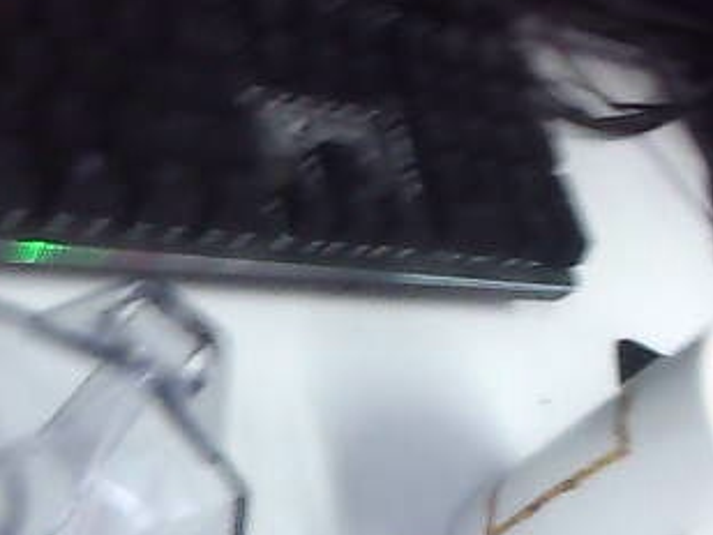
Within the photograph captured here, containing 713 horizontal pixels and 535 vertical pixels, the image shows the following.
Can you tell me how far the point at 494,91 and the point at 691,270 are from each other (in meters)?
0.179

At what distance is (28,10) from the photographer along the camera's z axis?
1.036 ft

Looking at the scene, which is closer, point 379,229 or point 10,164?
point 10,164

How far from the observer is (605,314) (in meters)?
0.476

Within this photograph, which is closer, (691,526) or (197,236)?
(691,526)

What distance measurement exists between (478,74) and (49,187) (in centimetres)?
19.3

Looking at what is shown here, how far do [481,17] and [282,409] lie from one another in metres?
0.193

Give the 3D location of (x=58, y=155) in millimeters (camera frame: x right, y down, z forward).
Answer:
(-83, -31, 298)

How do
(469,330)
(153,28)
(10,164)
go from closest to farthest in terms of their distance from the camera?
(10,164)
(153,28)
(469,330)

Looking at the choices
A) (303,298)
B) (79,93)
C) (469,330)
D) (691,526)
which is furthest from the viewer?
(469,330)

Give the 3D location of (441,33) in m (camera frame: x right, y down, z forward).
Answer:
(0.033, -0.091, 0.421)

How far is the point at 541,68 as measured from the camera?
55.8 centimetres

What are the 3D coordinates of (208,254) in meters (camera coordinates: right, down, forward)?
(-0.045, -0.004, 0.324)

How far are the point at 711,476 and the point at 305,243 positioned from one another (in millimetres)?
149

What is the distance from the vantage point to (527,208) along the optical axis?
40.1 centimetres

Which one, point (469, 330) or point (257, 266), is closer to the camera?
point (257, 266)

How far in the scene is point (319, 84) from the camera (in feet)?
1.240

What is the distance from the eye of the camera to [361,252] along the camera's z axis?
13.96 inches

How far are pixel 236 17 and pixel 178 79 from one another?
0.138ft

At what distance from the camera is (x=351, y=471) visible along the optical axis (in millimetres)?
343

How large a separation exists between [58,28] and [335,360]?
5.45 inches

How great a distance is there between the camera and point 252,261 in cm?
33.4

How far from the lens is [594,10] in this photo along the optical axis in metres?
0.613
